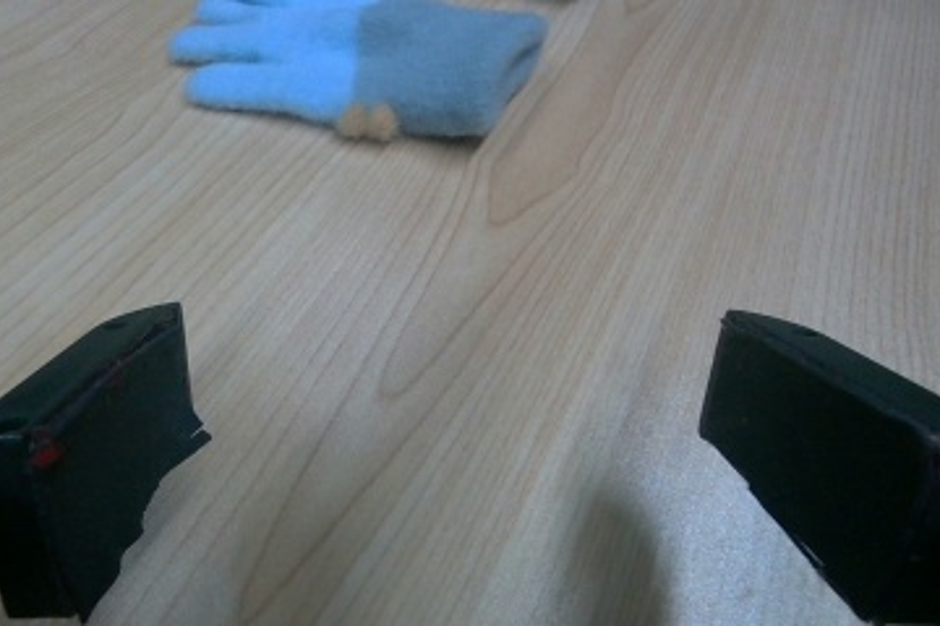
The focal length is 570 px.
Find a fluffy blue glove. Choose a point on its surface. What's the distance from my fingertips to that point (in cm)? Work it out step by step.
Where the fingertips would meet: at (442, 351), depth ≈ 11.4 cm
Fluffy blue glove: at (385, 69), depth ≈ 17.2 cm
Forward = object depth - fingertip depth = 17.2 - 11.4 = 5.8 cm
Right of the fingertips ≈ -1.2 cm
Down from the fingertips ≈ -8.2 cm
Distance = √(forward² + right² + down²) = √(5.8² + (-1.2)² + (-8.2)²) = 10.1 cm
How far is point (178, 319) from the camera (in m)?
0.088
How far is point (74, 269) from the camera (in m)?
0.148
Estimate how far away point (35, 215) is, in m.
0.160
